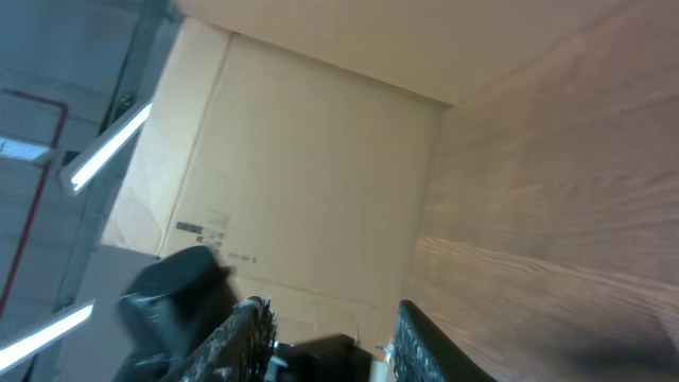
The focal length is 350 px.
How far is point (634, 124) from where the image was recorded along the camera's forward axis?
0.422 metres

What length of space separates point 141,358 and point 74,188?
3.970 m

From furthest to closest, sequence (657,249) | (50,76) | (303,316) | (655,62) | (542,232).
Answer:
(50,76)
(303,316)
(542,232)
(655,62)
(657,249)

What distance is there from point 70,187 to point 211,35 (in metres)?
3.239

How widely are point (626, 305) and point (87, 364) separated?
418.2cm

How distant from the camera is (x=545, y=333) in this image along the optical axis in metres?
0.472

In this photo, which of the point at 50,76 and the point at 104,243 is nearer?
the point at 104,243

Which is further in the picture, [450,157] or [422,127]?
[422,127]

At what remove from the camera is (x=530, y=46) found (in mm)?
633

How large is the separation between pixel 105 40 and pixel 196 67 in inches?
170.12

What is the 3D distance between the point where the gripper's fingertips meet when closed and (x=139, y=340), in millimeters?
193

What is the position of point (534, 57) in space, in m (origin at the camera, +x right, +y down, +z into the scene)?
(0.378, -0.251, 0.655)

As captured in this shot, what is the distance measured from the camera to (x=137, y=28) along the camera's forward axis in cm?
446.7

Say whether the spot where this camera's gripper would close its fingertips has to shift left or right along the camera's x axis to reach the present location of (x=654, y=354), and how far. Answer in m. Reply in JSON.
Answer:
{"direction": "right", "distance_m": 0.316}

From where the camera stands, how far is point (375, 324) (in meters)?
0.981

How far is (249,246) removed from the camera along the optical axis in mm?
966

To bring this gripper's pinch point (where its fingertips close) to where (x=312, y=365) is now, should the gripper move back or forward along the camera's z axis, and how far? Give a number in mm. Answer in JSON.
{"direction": "forward", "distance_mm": 103}

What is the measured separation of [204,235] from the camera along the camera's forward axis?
0.955 m

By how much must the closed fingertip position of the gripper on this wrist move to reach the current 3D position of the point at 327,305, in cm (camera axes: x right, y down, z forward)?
(-2.7, 29.2, 87.8)

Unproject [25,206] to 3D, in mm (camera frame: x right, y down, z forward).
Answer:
(-2987, 166, 3284)

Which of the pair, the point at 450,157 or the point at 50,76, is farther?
the point at 50,76

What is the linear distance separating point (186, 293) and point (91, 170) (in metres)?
4.043

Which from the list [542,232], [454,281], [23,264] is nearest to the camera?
[542,232]

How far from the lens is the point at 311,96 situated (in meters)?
1.022

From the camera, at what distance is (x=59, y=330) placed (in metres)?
2.988

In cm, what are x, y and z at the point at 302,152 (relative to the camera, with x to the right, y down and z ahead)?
(-9.9, -10.7, 100.8)

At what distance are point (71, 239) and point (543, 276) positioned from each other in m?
4.095
